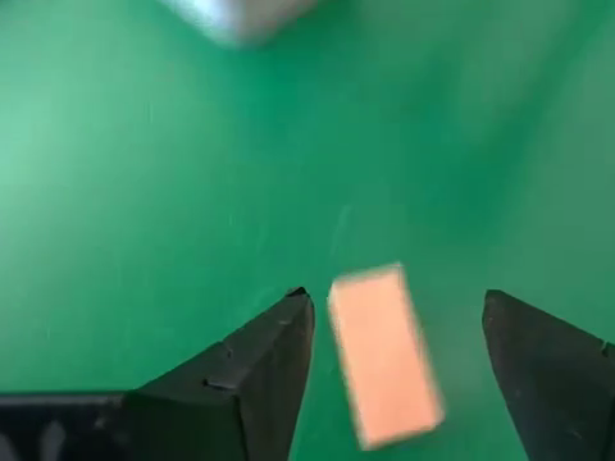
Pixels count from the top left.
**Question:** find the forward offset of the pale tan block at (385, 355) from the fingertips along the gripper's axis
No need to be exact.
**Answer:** Around 4 centimetres to go.

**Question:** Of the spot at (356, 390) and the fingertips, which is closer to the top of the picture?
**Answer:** The fingertips are closer to the top edge than the spot at (356, 390).

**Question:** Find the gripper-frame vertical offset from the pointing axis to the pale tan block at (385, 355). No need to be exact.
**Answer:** You'd move 4 centimetres down.

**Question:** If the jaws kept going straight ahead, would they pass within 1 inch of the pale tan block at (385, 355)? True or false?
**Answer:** False

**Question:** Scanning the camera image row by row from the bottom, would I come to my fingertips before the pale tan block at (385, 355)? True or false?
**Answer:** False.

